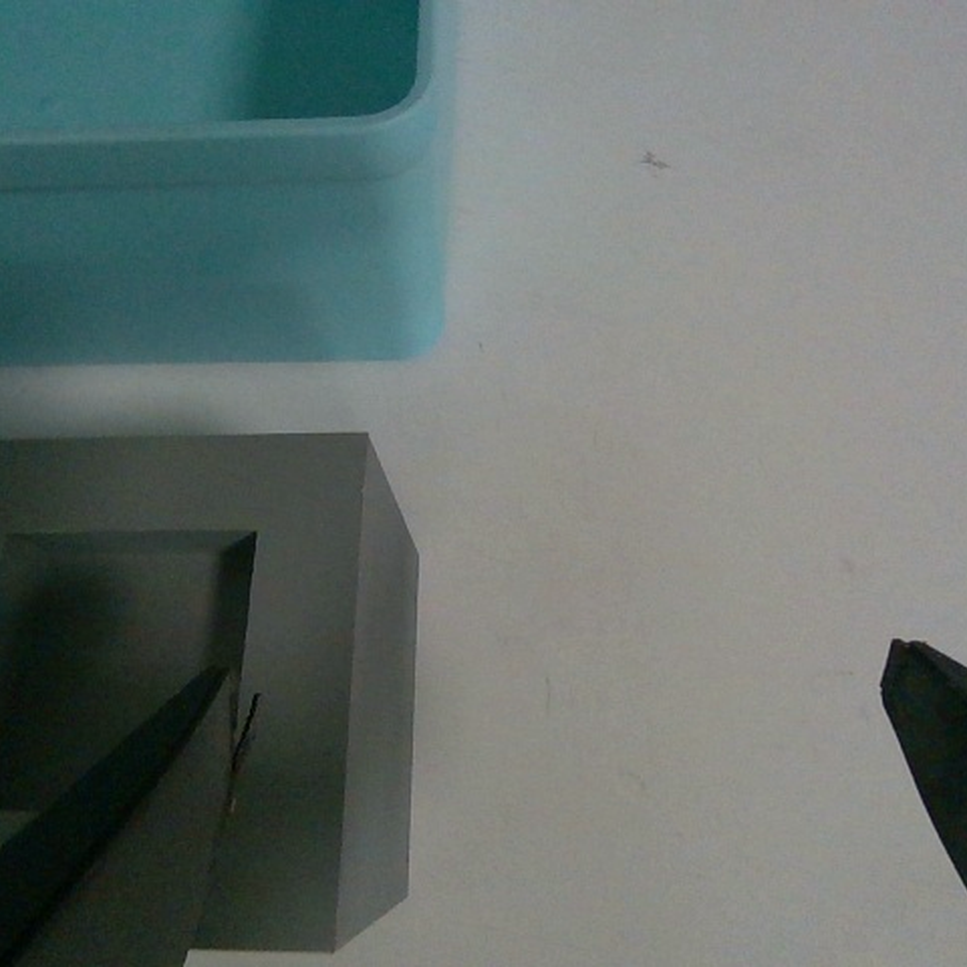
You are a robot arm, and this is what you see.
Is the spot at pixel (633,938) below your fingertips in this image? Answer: Yes.
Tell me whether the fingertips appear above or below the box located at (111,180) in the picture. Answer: The fingertips appear below the box located at (111,180) in the picture.
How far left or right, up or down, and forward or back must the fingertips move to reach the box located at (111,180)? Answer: You'd move 3 inches left, 2 inches up and 4 inches forward.
